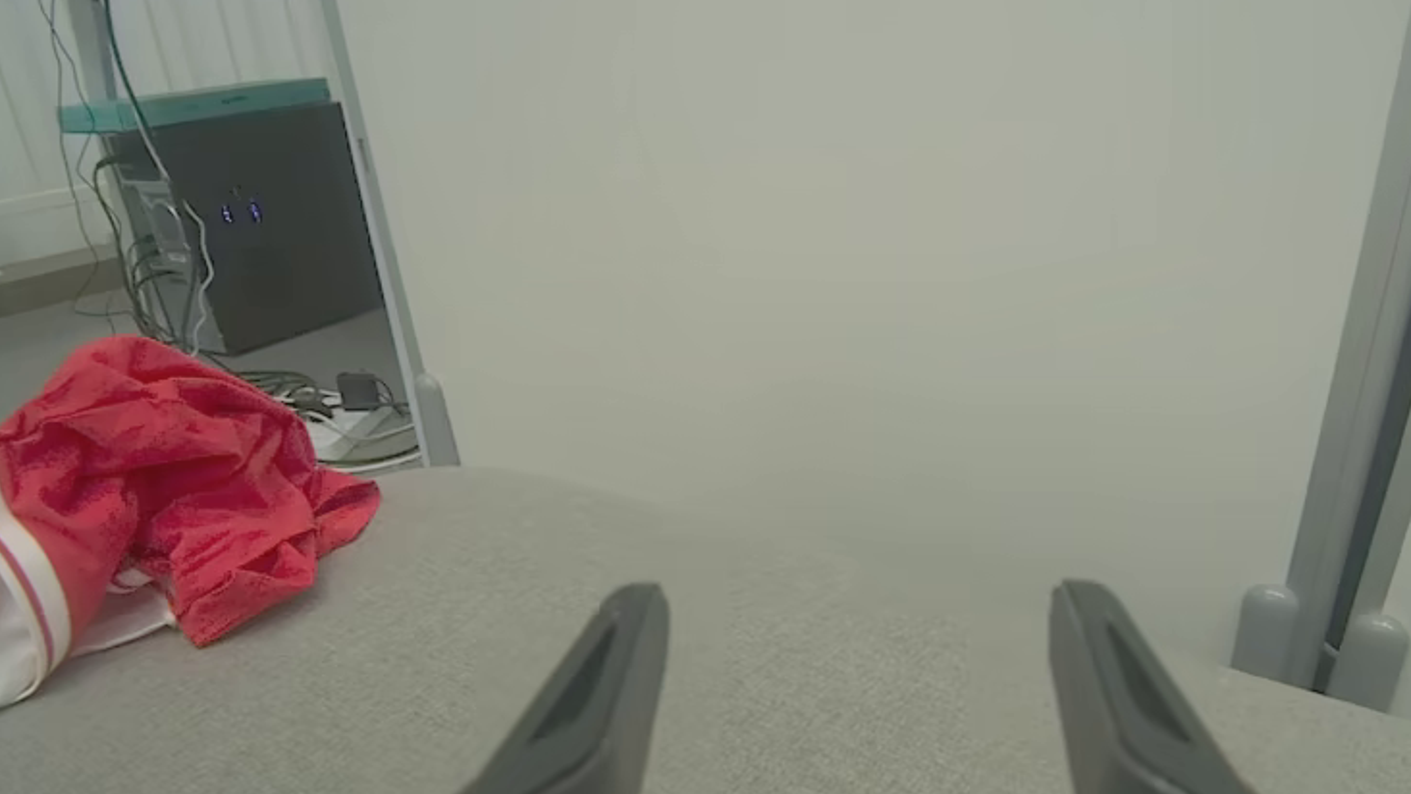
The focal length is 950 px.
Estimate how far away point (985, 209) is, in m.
0.691
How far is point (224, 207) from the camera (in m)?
1.822
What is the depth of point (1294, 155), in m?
0.571
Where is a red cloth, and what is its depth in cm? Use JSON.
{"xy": [164, 480], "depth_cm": 45.2}
